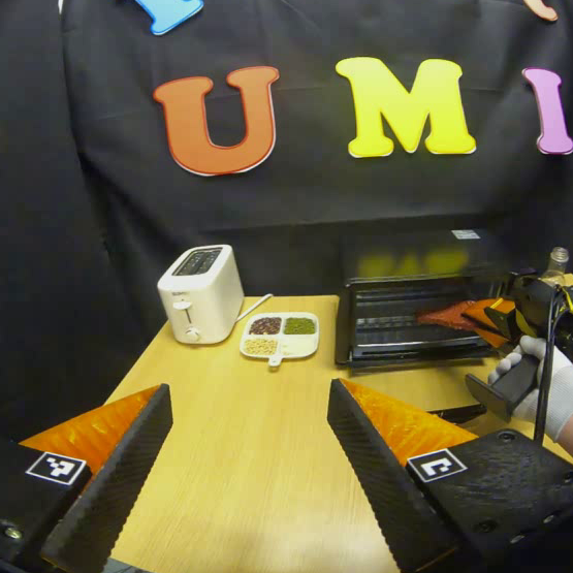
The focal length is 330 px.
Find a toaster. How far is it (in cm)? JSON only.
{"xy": [199, 292], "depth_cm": 58.2}
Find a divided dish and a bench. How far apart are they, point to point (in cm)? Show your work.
Divided dish: at (279, 336), depth ≈ 61.5 cm
Bench: at (235, 450), depth ≈ 38.3 cm
Gap across the image ≈ 15.1 cm
Depth gap = 61.5 - 38.3 = 23.2 cm
Distance = √(gap across the image² + depth gap²) = √(15.1² + 23.2²) = 27.7 cm
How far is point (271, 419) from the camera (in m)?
0.43
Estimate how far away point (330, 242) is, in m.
0.79
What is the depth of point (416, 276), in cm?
43.1
